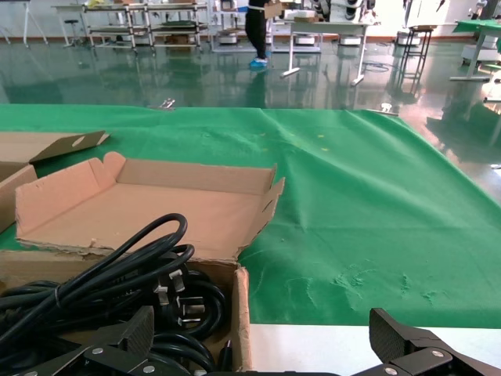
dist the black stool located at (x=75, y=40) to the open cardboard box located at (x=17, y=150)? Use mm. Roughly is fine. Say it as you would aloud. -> Five thousand seven hundred eighty-four millimetres.
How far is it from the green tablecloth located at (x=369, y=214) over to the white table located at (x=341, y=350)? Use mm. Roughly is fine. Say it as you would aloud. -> One hundred ninety-two millimetres.
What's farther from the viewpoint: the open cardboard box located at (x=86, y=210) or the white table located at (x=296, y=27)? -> The white table.
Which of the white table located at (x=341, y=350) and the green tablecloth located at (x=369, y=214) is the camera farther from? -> The green tablecloth.
